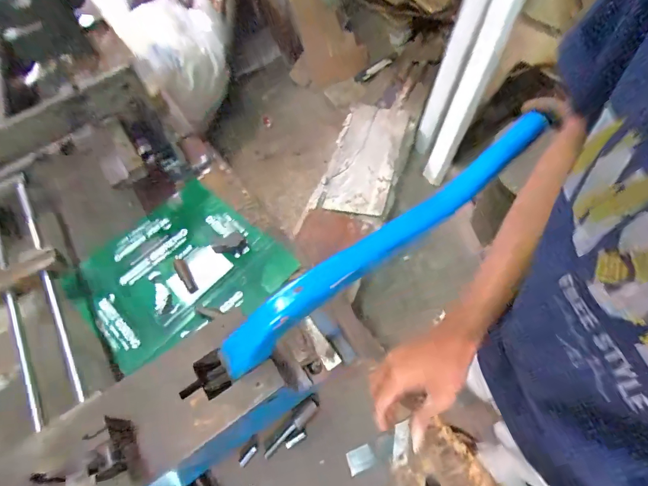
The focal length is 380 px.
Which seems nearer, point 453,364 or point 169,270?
point 453,364

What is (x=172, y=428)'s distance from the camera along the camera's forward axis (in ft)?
1.241

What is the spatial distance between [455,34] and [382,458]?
1353mm

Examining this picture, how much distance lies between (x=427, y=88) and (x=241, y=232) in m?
1.479

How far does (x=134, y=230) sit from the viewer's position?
2.154 ft

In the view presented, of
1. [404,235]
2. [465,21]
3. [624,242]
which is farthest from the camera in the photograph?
[465,21]

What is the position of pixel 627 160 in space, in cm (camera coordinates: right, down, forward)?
(17.2, -4.6, 21.3)

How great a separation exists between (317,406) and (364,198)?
1.143 meters

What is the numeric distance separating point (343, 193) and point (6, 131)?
1095 mm

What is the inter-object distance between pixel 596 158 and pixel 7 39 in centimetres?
121.8

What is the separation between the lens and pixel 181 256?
0.629 m

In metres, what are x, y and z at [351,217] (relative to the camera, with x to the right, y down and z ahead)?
(0.104, -0.098, 1.423)

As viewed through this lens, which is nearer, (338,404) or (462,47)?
(338,404)

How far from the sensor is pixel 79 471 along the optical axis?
0.364 metres

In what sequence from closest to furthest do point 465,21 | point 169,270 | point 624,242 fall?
point 624,242
point 169,270
point 465,21

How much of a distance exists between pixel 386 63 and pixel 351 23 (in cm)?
28.6

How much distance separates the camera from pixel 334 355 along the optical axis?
0.468 metres

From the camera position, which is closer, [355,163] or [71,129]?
[71,129]

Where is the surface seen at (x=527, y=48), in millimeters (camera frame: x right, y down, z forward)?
(714, -683, 1319)

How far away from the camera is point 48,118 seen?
0.599 meters

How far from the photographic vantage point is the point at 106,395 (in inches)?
15.88

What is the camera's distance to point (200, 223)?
0.672 m

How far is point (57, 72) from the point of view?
1011 mm
